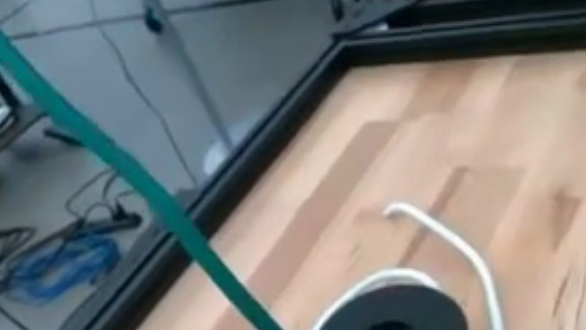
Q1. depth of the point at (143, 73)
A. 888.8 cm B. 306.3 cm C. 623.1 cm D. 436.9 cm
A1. B

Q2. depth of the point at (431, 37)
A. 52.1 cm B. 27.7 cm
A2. A

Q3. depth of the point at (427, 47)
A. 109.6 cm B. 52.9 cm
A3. B

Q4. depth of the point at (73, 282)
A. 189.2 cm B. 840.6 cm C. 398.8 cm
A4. A

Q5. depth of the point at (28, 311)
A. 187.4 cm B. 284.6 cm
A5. A

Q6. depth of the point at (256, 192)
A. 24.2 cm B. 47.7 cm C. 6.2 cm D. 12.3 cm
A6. B

